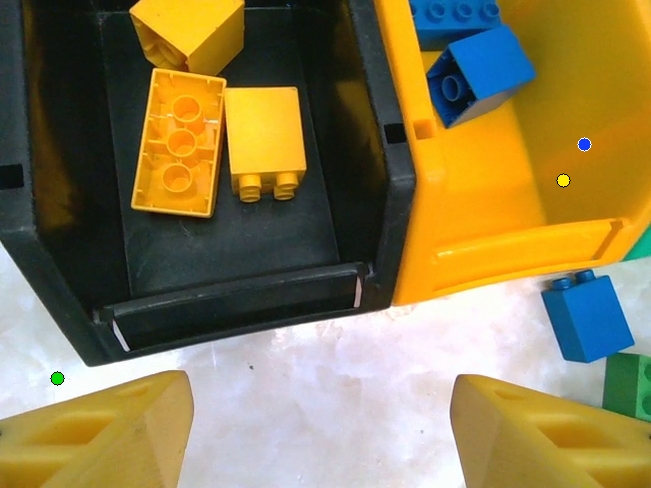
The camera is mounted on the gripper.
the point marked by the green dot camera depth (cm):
16.9
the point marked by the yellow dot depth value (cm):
20.8
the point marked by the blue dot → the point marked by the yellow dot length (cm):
2.1
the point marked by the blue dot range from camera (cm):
19.3
